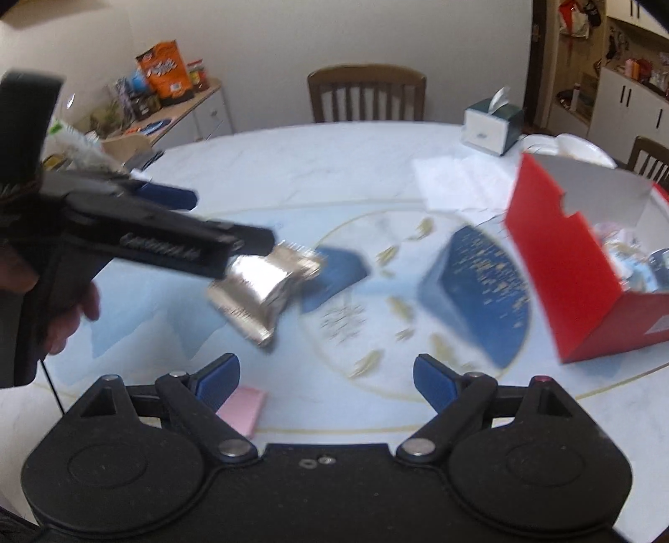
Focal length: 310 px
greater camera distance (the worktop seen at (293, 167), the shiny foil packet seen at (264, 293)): the worktop
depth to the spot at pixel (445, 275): 31 centimeters
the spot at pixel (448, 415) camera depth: 7 centimeters
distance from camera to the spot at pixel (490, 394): 8 centimeters
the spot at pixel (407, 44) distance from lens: 90 centimeters
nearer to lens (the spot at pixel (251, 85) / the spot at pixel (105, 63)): the spot at pixel (105, 63)
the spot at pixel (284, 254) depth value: 29 centimeters
